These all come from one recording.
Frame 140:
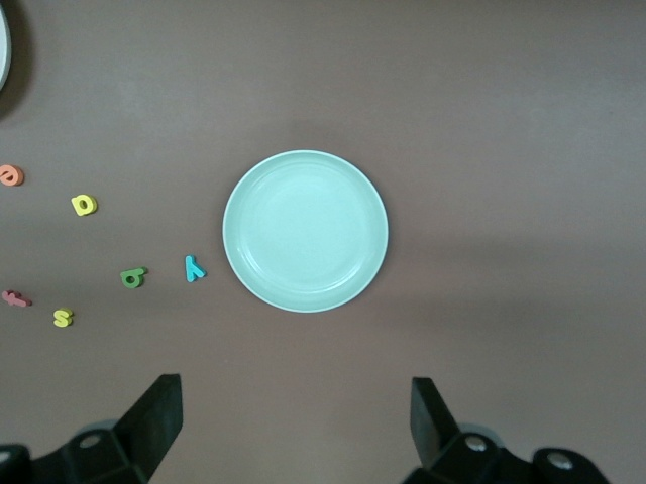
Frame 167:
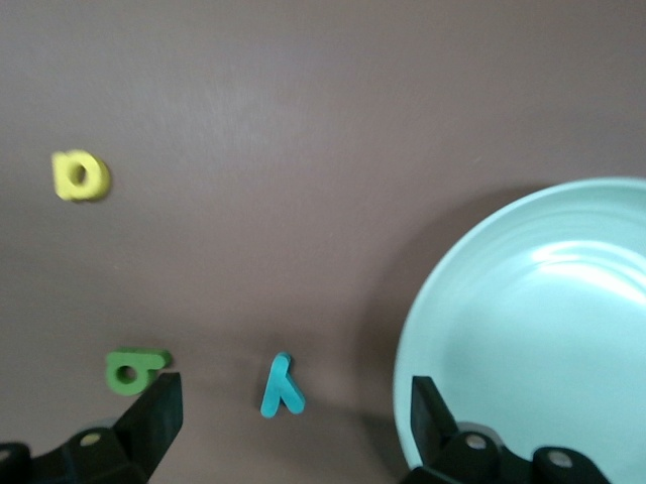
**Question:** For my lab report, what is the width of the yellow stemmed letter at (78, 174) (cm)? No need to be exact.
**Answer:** 3 centimetres.

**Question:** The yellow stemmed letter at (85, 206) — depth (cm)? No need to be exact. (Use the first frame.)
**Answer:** 50 centimetres.

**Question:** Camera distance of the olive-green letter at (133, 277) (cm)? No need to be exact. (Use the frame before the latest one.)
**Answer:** 52 centimetres.

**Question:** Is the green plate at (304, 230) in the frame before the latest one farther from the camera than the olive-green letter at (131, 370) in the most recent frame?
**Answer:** Yes.

